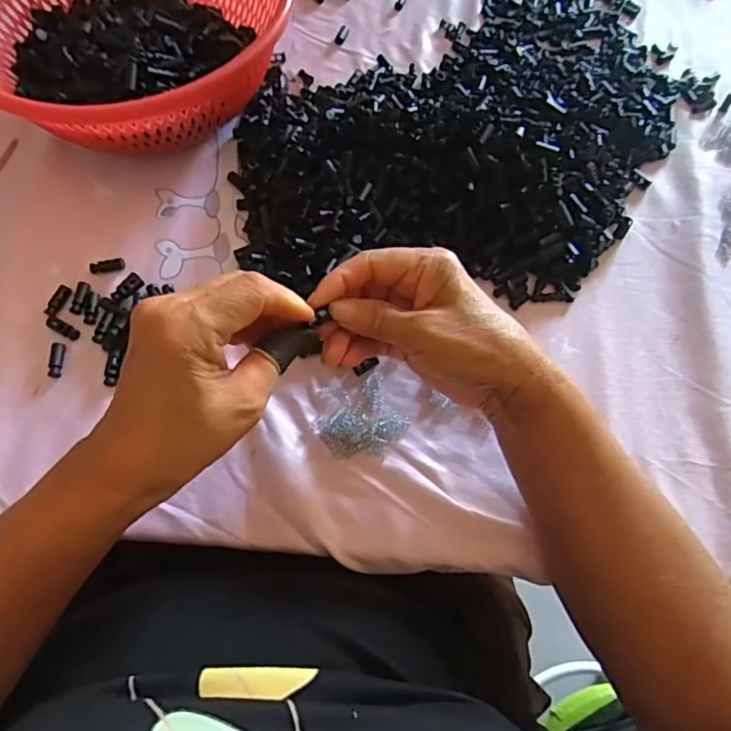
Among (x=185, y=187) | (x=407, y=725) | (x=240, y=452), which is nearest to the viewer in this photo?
(x=407, y=725)

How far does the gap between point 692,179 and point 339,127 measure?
0.293 meters

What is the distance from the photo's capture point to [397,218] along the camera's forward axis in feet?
1.388

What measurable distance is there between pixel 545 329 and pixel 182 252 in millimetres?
285

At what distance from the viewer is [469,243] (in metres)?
0.420

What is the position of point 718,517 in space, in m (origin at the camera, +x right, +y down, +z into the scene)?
(0.223, 0.096, 0.351)

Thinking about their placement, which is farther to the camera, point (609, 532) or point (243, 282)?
point (609, 532)

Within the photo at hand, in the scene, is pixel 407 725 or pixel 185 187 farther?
pixel 185 187

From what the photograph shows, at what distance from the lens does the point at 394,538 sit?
0.349 metres

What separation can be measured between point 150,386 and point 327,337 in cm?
10.6

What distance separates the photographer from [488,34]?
19.77 inches

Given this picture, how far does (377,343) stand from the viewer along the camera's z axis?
0.346m

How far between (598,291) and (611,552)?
0.205 metres

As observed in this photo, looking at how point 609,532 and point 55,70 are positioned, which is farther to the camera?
point 55,70

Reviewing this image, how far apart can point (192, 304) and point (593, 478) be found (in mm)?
226

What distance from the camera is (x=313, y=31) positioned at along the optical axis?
0.533 metres

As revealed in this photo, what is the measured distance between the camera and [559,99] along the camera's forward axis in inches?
17.32

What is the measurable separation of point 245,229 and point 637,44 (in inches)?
15.92

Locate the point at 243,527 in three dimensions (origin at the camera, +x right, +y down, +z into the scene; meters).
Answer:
(-0.078, 0.103, 0.354)

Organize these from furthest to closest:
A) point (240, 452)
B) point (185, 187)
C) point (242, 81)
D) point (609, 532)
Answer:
point (185, 187)
point (242, 81)
point (240, 452)
point (609, 532)

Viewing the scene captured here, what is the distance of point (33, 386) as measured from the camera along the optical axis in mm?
388

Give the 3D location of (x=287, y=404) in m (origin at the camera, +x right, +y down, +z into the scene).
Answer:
(-0.054, 0.027, 0.383)

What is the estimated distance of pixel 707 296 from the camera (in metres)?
0.412
